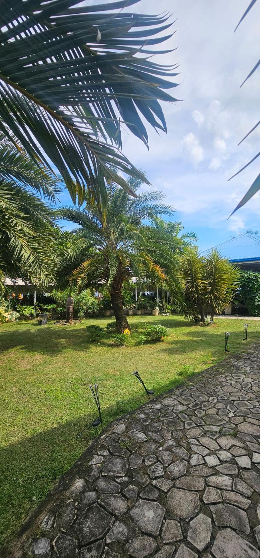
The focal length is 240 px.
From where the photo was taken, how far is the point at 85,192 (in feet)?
7.25

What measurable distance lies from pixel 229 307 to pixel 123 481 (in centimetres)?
1626

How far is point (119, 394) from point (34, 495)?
85.3 inches

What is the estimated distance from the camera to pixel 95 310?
16312 millimetres

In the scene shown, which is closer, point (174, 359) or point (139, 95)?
point (139, 95)

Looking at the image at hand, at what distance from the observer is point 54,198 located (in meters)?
6.53

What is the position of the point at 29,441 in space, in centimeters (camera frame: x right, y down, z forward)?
(-128, 206, 299)

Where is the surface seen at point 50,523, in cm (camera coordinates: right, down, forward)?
(-63, 192, 186)

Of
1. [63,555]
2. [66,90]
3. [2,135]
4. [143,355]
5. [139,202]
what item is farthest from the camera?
[139,202]

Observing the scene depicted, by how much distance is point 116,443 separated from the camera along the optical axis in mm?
2779

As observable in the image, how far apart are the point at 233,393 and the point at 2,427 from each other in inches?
143

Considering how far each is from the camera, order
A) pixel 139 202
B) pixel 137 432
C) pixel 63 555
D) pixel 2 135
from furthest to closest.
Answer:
pixel 139 202
pixel 2 135
pixel 137 432
pixel 63 555

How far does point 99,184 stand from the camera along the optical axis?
1.89 m

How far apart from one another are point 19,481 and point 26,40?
137 inches

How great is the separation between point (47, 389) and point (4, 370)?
6.62 ft

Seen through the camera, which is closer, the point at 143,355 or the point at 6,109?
the point at 6,109

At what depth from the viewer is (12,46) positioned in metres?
1.19

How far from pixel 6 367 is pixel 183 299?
798 centimetres

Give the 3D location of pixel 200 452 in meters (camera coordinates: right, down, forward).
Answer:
(0.76, 1.86, 2.54)

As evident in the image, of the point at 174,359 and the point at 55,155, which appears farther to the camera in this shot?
the point at 174,359

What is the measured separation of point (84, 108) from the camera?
1884 mm

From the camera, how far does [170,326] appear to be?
1170 cm

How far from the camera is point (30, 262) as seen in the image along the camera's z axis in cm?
484
